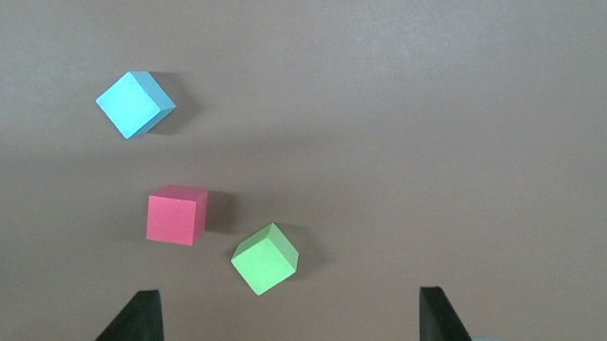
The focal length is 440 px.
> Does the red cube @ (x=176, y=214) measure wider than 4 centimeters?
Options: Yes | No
Yes
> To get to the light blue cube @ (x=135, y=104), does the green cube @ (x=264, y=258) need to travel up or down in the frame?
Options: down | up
up
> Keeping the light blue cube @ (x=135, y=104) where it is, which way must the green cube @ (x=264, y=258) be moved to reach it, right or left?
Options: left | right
left
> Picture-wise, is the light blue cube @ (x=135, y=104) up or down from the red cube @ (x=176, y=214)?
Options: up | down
up
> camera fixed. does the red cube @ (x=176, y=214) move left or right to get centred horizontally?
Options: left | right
right
